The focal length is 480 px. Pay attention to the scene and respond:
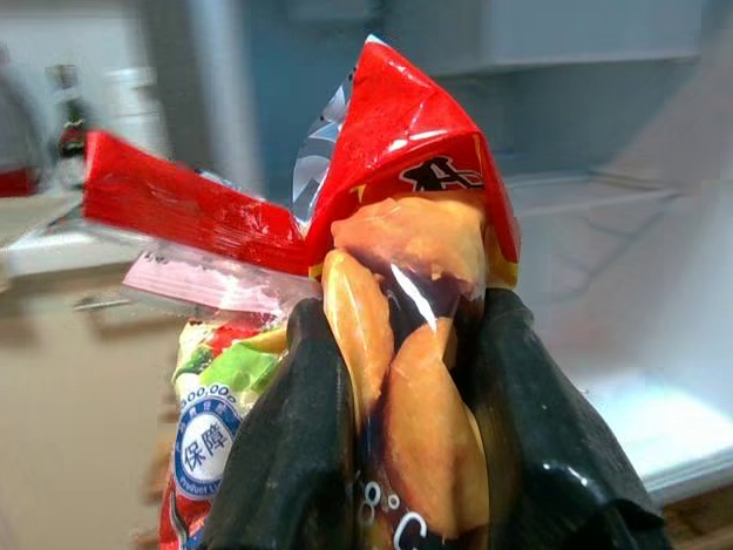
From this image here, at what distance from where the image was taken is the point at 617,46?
317 millimetres

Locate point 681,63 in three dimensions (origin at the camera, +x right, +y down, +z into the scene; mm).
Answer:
(249, -166, 373)

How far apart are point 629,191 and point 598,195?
0.026 m

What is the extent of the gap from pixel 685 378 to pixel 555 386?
17.55 inches

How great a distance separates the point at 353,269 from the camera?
78mm

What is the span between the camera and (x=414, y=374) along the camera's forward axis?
0.070 m

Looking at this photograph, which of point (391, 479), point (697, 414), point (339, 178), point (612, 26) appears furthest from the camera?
point (697, 414)

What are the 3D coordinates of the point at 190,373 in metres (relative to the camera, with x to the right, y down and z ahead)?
(-0.040, 0.022, 0.109)

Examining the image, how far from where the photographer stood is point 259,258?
0.110 m

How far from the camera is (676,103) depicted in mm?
387

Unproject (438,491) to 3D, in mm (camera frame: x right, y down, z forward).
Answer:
(9, 29, 63)

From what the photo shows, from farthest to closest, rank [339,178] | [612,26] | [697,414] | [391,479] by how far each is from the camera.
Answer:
1. [697,414]
2. [612,26]
3. [339,178]
4. [391,479]

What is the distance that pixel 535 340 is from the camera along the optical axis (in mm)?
71

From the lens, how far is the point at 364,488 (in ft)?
0.216

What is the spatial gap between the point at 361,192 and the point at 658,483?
37.8cm

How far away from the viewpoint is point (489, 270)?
9.0 centimetres

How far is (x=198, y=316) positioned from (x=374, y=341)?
0.064 metres

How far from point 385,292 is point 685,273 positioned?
0.428m

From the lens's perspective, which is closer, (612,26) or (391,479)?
(391,479)

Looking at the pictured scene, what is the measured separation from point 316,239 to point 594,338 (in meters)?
0.486

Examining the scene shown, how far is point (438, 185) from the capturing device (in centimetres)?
8.6

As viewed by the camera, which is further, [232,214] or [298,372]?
[232,214]
